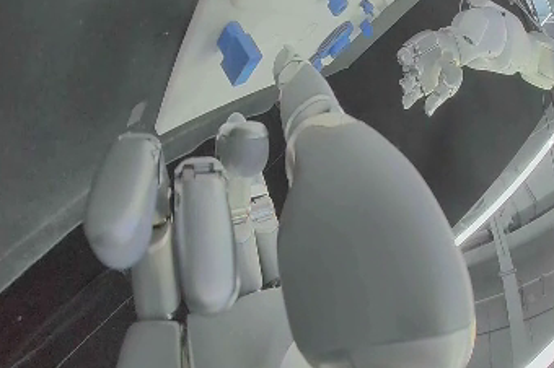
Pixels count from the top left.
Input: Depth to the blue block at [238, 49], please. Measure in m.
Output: 0.106 meters
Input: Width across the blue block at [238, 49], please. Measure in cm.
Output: 2.4 centimeters
